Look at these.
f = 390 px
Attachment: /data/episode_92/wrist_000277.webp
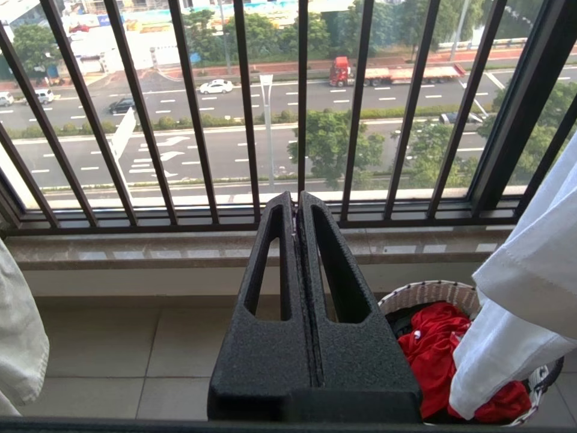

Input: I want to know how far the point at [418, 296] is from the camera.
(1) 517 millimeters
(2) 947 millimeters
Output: 2
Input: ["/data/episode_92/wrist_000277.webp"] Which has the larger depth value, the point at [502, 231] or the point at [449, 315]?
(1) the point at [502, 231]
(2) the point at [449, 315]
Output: 1
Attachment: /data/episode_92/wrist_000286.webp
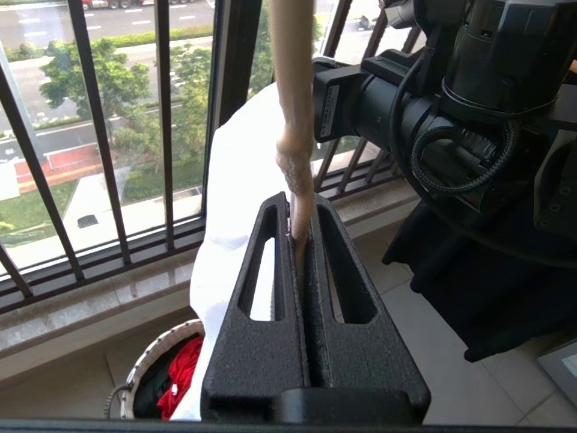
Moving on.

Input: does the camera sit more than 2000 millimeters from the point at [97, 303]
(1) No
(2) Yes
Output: 1
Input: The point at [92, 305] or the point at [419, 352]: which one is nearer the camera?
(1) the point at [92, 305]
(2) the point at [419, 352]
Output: 1
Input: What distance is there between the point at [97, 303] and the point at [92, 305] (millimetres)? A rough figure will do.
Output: 16 millimeters
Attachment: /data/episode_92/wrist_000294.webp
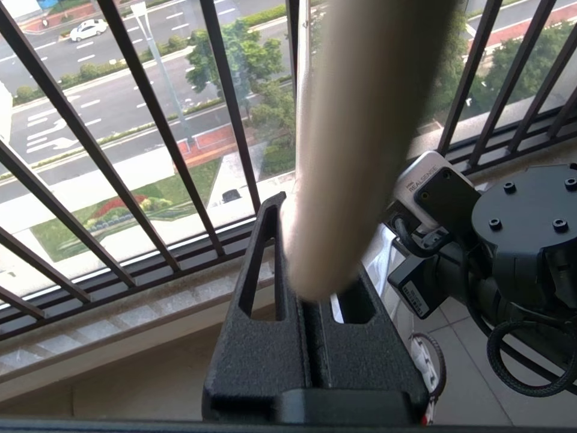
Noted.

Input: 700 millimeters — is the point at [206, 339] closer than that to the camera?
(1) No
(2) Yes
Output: 1
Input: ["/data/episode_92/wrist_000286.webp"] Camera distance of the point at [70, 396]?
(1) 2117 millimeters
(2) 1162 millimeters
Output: 2
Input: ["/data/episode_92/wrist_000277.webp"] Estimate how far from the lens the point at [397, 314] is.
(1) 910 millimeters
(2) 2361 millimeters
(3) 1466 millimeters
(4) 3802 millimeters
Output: 1
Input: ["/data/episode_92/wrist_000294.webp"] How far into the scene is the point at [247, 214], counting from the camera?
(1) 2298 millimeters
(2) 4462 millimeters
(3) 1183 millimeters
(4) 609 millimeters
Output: 3
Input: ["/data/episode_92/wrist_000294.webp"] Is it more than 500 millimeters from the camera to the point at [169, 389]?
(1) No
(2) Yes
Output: 2
